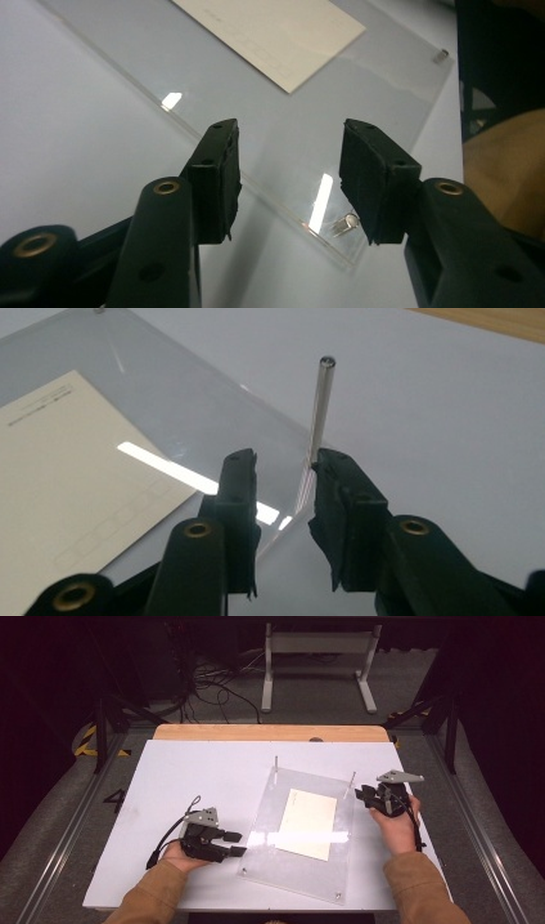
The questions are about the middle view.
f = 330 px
1. Compare the depth of the spot at 83,539 and the spot at 354,426; which is closer to the camera? Format: JSON
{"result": "spot at 83,539"}
2. Where along the depth axis is the spot at 106,406, counting from the camera in centimeters? Format: JSON
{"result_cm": 19.9}
3. Tell me if the spot at 145,557 is nearer to the camera than 7 centimetres. Format: JSON
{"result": false}
4. Which one is farther, camera-wise: the spot at 236,385 or the spot at 276,459? Format: JSON
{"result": "spot at 236,385"}
